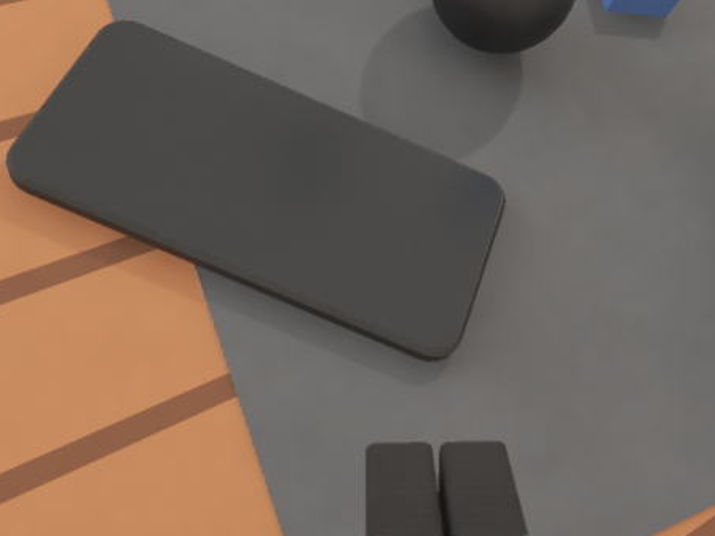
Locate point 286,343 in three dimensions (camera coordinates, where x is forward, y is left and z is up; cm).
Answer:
(24.3, 2.2, -2.3)

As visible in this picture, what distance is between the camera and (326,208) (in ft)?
0.840

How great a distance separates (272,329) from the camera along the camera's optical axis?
0.244 meters

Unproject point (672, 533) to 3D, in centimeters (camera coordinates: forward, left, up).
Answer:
(24.1, -9.9, -8.3)

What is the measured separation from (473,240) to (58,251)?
13.2cm

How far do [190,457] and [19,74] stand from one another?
0.468 feet

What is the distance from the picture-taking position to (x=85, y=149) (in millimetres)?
248

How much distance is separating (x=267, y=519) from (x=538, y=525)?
8.1cm

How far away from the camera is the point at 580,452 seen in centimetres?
24.6

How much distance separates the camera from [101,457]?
220 millimetres

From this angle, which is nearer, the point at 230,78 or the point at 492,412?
the point at 492,412

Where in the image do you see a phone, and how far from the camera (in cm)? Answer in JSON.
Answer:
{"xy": [264, 189], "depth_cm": 25.5}

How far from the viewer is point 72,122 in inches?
9.91

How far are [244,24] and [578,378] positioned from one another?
0.177 meters

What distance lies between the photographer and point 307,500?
224mm

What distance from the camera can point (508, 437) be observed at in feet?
0.798
